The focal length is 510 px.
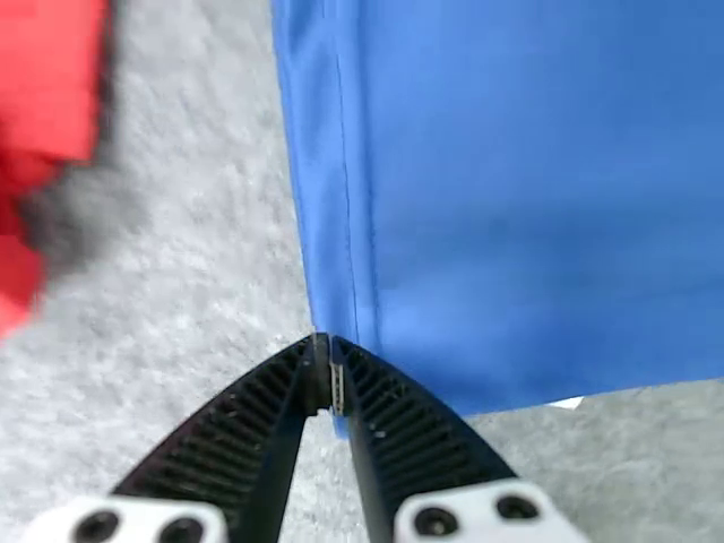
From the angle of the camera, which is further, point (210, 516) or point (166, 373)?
point (166, 373)

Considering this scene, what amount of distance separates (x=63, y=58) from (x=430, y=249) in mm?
105

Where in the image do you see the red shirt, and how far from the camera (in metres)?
[45,92], 0.123 metres

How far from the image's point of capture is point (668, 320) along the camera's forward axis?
0.157 metres

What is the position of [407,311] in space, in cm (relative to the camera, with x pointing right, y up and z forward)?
(1.8, -1.4, 15.5)

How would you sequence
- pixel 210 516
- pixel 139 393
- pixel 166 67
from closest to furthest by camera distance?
pixel 210 516 < pixel 166 67 < pixel 139 393

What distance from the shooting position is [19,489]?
18.8 centimetres

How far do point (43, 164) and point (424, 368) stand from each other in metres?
0.120

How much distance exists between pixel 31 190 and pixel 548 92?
0.469 ft

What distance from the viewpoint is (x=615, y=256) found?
0.494 feet

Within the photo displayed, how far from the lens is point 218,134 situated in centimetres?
13.9

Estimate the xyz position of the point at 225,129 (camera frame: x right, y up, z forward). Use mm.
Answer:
(-33, 36, 138)

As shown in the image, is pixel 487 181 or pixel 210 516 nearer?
pixel 210 516

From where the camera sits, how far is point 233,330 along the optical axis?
0.533 feet

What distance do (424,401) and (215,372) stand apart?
0.090m

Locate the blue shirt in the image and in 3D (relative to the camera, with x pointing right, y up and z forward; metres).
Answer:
[532,192], at (0.052, 0.020, 0.144)

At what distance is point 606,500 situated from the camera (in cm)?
18.6

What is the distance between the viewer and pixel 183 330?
0.163 m

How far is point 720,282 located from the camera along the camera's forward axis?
152 mm
